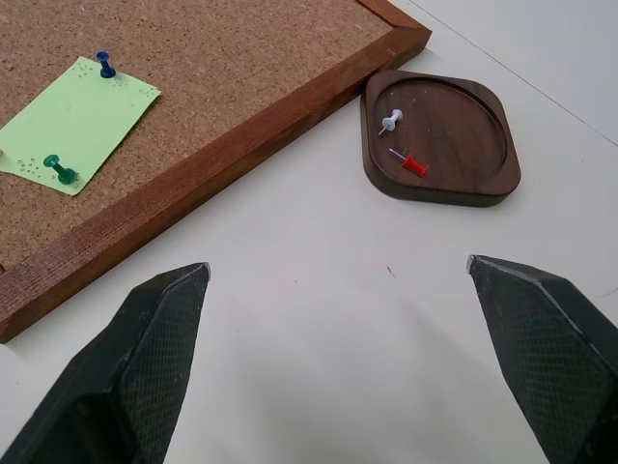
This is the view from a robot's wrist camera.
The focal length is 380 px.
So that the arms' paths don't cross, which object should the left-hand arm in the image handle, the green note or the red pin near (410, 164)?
the green note

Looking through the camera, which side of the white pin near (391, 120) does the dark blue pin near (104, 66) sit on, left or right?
left

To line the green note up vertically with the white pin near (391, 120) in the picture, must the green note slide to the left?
no

